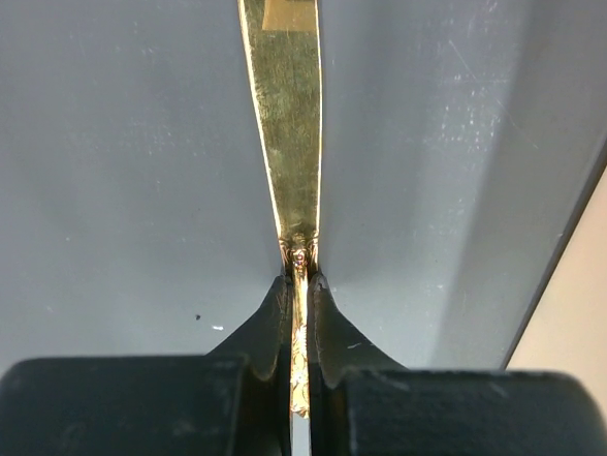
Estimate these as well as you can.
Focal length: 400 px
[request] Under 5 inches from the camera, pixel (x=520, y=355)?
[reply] Nope.
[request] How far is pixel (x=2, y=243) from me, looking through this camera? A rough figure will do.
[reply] 6 inches.
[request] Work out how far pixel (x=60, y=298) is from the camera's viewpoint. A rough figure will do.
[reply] 6 inches.
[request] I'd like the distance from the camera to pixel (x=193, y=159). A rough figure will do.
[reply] 5 inches.
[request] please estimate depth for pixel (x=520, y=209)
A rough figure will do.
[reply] 5 inches.
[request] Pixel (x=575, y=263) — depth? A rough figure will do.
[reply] 5 inches.
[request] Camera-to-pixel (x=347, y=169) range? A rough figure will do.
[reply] 5 inches.
